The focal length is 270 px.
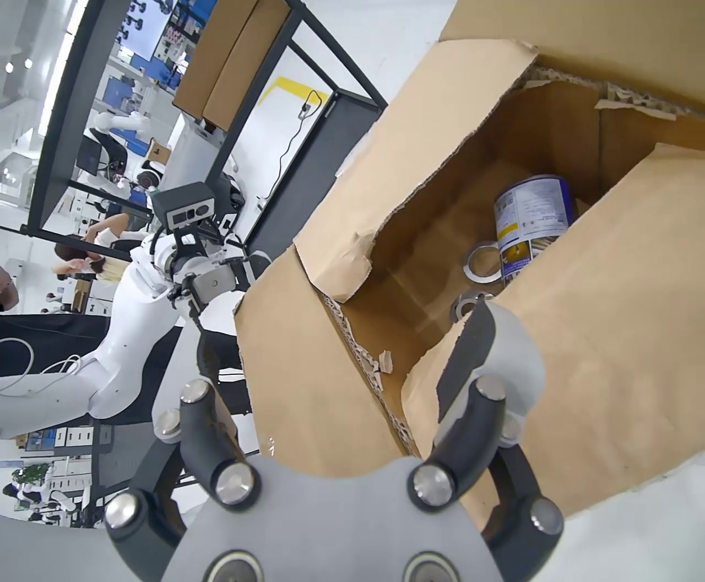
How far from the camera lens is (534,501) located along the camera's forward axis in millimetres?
63

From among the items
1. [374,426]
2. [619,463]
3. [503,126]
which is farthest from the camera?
[503,126]

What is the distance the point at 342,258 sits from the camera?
0.230 m

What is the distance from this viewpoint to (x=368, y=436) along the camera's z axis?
0.185 meters

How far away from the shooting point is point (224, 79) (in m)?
0.558

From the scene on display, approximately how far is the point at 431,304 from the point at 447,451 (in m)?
0.293

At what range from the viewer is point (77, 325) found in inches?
26.09

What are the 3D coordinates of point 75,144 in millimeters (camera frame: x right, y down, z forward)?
(-716, -398, 645)

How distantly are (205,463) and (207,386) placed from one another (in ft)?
0.070

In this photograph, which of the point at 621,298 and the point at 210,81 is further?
the point at 210,81

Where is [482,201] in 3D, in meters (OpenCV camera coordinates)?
(0.170, -0.111, 0.318)

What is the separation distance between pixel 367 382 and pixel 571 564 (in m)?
0.247

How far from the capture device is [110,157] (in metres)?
1.551

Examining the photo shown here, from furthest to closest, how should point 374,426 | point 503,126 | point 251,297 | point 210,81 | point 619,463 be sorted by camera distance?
point 210,81
point 251,297
point 503,126
point 374,426
point 619,463

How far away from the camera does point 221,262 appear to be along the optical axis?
357mm

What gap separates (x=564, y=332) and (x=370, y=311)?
0.184m

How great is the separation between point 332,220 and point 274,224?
2.817 ft

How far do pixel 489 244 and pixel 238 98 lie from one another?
0.635 m

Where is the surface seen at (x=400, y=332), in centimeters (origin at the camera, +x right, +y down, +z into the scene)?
(6.4, 4.8, 30.7)

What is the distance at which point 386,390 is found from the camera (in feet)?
0.665

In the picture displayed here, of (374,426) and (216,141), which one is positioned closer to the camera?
(374,426)

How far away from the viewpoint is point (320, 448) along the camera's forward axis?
202 millimetres

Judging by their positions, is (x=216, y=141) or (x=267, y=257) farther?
(x=216, y=141)
